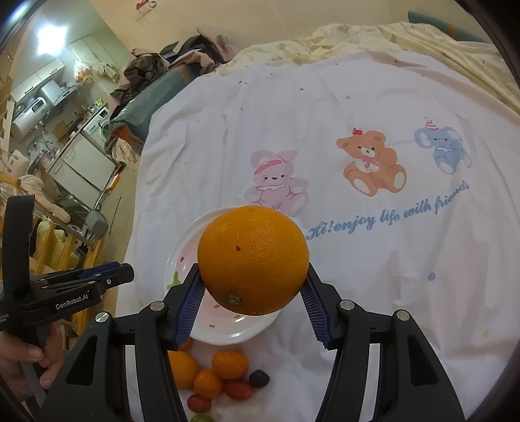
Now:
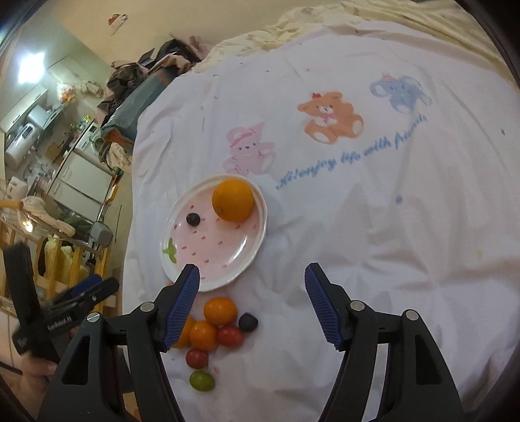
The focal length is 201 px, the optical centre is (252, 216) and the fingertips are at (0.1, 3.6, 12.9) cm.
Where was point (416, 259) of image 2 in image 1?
[434, 334]
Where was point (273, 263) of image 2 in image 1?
[293, 324]
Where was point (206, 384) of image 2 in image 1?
out of view
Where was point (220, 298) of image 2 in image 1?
[231, 351]
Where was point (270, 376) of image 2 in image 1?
out of view
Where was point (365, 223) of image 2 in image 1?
[394, 293]
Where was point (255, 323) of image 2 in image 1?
[267, 380]
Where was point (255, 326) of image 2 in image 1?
[266, 382]
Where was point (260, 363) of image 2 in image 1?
[268, 416]
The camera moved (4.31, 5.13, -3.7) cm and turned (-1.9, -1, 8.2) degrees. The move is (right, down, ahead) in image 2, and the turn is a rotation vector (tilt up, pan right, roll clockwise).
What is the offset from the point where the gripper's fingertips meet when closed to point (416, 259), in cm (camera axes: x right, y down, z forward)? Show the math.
In image 1: (434, 334)
Lens distortion: too large to triangulate
Estimated depth ≈ 15.8 cm
Right of the camera ≈ 17.6 cm
Down from the camera ≈ 4.6 cm
From the fingertips = (right, down, depth) - fingertips = (17.6, 4.6, 15.8) - (0.1, 3.6, 12.9) = (17.5, 1.0, 2.9) cm
Would closing now pinch that exact spot? no
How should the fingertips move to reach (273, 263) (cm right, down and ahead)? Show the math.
In image 1: (293, 324)
Lens distortion: too large to triangulate
Estimated depth ≈ 24.6 cm
Right of the camera ≈ 2.6 cm
Down from the camera ≈ 5.9 cm
From the fingertips = (right, down, depth) - fingertips = (2.6, 5.9, 24.6) - (0.1, 3.6, 12.9) = (2.5, 2.3, 11.7) cm
Would closing now pinch that exact spot? no
